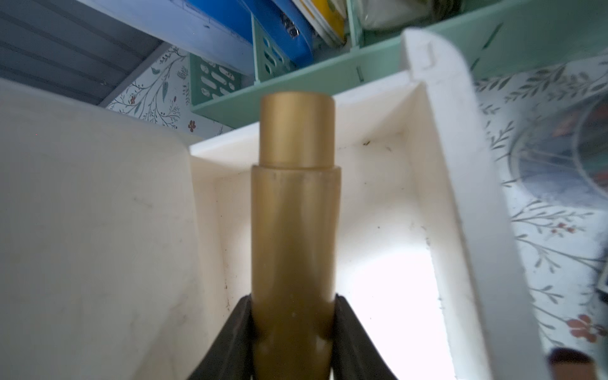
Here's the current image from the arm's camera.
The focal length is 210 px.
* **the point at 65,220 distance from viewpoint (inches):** 2.8
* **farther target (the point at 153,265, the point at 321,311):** point at 153,265
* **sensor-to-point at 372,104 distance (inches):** 3.7
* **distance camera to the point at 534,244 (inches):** 6.7
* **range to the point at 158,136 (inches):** 4.2
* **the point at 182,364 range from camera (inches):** 3.7
